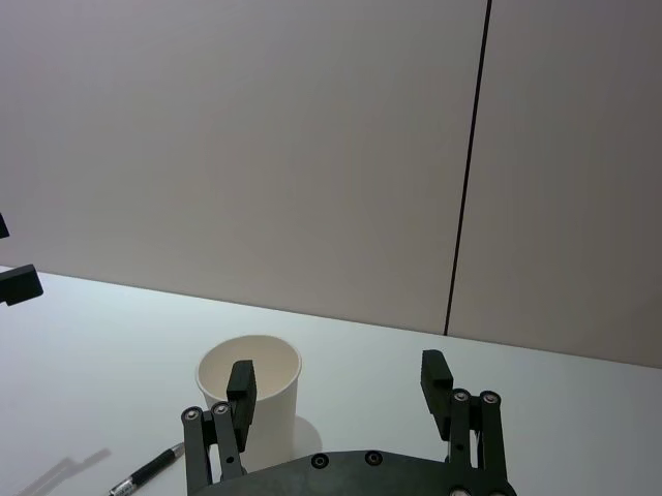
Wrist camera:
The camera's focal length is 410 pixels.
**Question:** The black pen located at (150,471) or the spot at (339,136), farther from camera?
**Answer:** spot at (339,136)

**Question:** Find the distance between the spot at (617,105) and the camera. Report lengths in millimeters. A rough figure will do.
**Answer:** 399

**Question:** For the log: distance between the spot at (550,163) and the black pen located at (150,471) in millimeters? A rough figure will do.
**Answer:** 508

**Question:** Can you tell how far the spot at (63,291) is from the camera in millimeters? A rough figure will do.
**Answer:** 660

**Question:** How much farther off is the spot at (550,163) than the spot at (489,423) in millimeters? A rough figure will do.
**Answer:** 311

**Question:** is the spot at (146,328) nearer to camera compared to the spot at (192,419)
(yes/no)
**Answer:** no

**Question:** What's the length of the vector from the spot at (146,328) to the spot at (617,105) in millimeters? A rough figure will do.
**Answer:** 635

